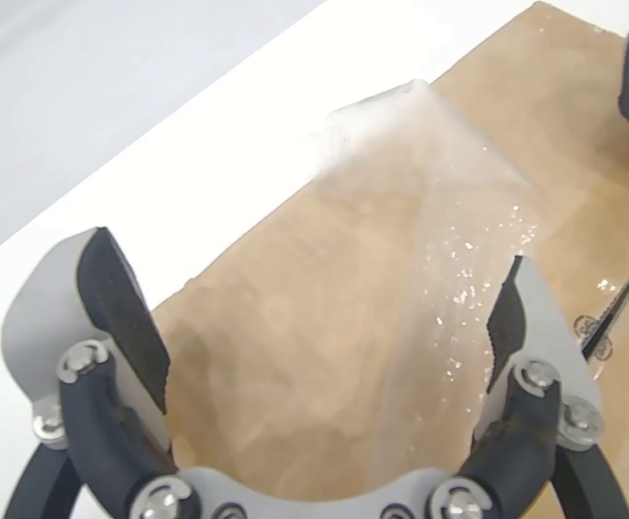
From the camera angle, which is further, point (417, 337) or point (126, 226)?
point (126, 226)

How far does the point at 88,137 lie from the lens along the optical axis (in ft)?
3.394

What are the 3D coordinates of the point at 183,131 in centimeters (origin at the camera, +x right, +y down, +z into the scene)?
(-11.7, -11.5, 35.2)

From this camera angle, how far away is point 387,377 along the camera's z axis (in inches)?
5.79

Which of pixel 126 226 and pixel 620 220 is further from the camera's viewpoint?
pixel 126 226

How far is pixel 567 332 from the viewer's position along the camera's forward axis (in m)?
0.095

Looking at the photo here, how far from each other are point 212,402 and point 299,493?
41 millimetres

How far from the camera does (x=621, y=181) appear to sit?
17.4 cm

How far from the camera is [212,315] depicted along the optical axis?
15.0cm

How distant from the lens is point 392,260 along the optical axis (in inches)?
6.40

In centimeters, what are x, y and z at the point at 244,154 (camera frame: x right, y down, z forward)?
(-6.1, -9.2, 35.0)

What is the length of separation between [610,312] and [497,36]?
153 millimetres

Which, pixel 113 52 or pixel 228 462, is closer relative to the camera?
pixel 228 462

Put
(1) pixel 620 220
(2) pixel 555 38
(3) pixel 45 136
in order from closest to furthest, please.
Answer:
(1) pixel 620 220 < (2) pixel 555 38 < (3) pixel 45 136

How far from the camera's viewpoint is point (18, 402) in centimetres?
28.3

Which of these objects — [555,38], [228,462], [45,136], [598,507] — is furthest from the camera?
[45,136]

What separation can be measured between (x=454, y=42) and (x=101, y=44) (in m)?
1.128

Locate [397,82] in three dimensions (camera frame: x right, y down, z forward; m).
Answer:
(0.081, -0.172, 0.383)

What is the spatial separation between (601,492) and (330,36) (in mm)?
420

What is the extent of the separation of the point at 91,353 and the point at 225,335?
0.243ft

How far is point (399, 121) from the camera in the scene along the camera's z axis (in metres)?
0.186

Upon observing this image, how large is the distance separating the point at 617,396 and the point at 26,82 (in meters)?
1.405

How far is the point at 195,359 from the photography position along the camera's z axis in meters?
0.145
